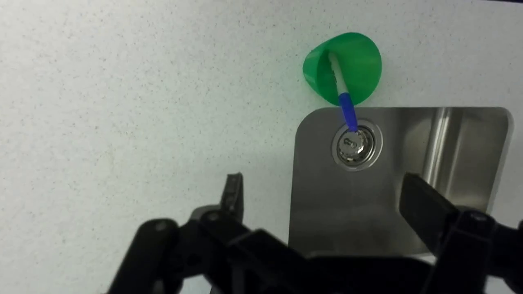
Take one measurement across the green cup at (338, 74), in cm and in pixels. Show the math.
Real size: about 8.0 cm
Opposite edges: (315, 91), (376, 47)
Size in pixels = sqrt((376 - 315)^2 + (91 - 47)^2) = 75 px
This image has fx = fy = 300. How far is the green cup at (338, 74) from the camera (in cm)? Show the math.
Distance from the camera = focal length * real size / size in pixels = 300 * 8.0 / 75 = 32.0 cm
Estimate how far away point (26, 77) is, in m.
0.330
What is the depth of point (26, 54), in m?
0.324
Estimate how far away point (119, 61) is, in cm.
34.5
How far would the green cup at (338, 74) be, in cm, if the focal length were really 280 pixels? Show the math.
Distance from the camera = focal length * real size / size in pixels = 280 * 8.0 / 75 = 29.9 cm
